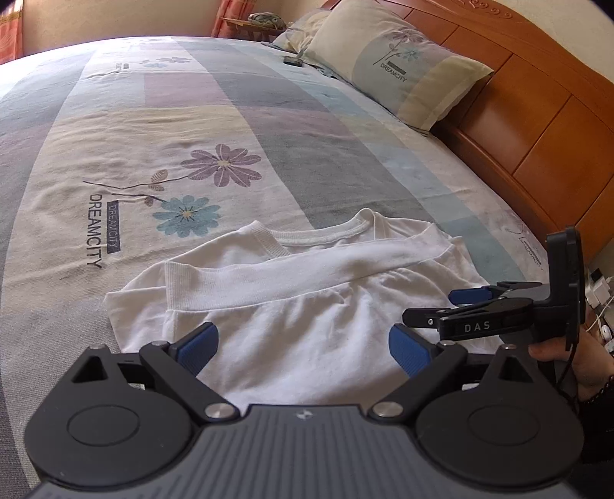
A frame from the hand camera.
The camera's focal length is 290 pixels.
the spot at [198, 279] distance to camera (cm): 22
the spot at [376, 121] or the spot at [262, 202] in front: spot at [262, 202]
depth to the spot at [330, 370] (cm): 20
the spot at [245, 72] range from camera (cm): 66
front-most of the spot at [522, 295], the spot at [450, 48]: spot at [522, 295]
